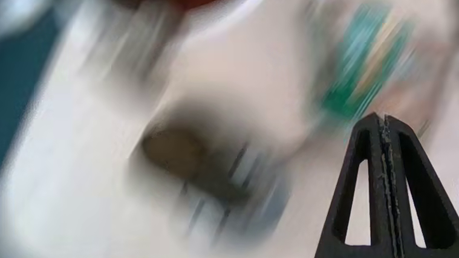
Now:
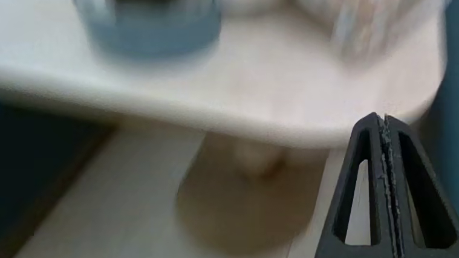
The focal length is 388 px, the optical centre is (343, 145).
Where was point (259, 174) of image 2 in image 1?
hidden
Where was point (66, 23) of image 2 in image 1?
[171, 219]
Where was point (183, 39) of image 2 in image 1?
[265, 228]
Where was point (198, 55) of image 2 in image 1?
[277, 224]
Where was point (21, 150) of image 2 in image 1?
hidden
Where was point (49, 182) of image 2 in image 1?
hidden
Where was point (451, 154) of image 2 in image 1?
out of view
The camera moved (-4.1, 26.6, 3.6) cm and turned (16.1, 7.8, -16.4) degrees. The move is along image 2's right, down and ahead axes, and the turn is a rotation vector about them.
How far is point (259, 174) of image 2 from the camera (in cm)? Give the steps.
Match in image 1: hidden, so can't triangulate
Estimated depth ~ 116.0 cm
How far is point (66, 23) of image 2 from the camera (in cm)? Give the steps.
Match in image 1: (171, 219)
Lens distortion: small
Corrected for the turn = (171, 219) rotated by (-16.1, -7.8, 16.4) degrees = (52, 280)
Parallax in y = 280 - 23 = 257 px
Pixels from centre = 280 - 145 = 135 px
Depth = (focal length * move down - pixels from centre * move ahead) / parallax = (388 * 26.6 - 135 * 3.6) / 257 = (10320.8 - 486) / 257 = 9834.8 / 257 = 38.3 cm
